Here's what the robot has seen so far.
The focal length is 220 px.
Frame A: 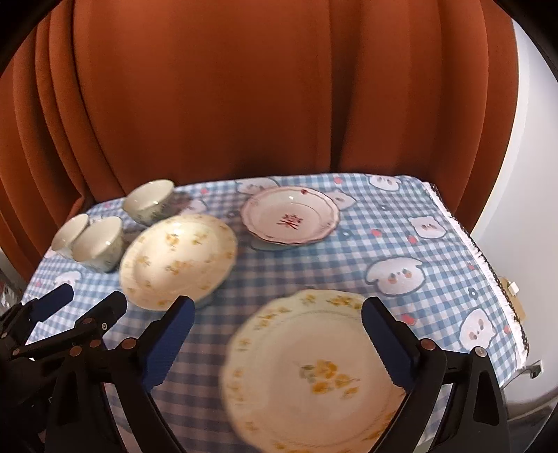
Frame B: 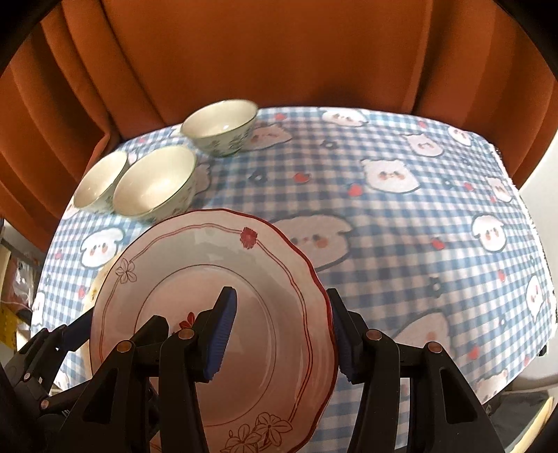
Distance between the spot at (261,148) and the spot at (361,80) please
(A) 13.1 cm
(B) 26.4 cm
B
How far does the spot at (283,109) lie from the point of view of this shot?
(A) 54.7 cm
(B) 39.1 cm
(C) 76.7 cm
B
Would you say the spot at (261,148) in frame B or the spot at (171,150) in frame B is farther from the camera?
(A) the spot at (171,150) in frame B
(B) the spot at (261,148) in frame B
B
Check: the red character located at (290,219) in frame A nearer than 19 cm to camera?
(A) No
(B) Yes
A
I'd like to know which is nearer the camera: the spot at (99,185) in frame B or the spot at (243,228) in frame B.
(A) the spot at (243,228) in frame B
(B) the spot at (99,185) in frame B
A
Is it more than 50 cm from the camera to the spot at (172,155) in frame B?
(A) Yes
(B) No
B
